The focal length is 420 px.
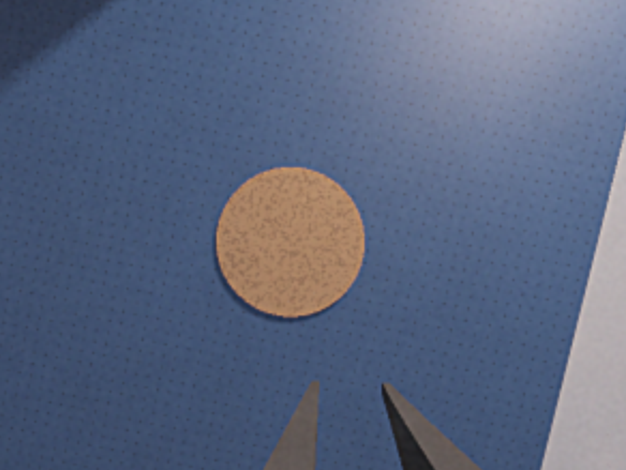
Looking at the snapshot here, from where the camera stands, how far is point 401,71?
29.5 cm

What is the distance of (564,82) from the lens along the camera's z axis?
0.953ft

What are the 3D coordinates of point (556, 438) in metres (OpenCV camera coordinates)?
(0.540, 0.456, 0.892)

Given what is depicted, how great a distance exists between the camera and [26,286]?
0.974 feet

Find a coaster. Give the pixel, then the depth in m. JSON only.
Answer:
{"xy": [290, 241], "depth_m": 0.288}

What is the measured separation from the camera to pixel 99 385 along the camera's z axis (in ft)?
0.96

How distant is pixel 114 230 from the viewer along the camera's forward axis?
29.7 cm

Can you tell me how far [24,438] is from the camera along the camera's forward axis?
11.47 inches

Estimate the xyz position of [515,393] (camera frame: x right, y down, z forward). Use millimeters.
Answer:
(140, 111, 281)

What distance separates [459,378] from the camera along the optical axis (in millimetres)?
282

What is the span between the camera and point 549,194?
28.7 cm
